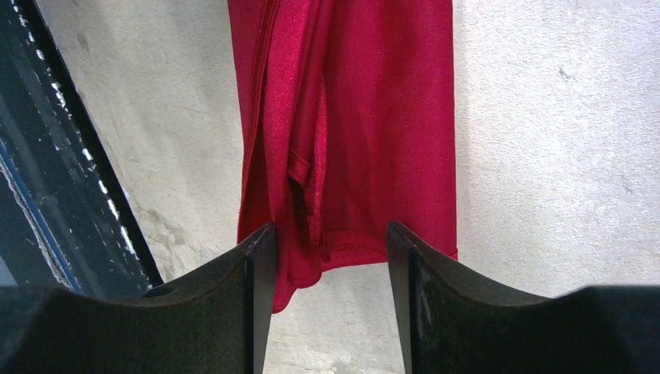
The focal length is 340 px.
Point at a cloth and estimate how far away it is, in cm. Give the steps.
Location: (345, 61)
Edge pixels: (244, 156), (454, 151)
Span in pixels = sqrt((454 - 244)^2 + (156 - 151)^2) = 210 px
True span: about 8.9 cm
Depth = focal length * true span / span in pixels = 340 * 8.9 / 210 = 14.4 cm
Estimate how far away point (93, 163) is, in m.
0.200
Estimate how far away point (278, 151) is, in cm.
13.4
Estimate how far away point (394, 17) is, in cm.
13.5
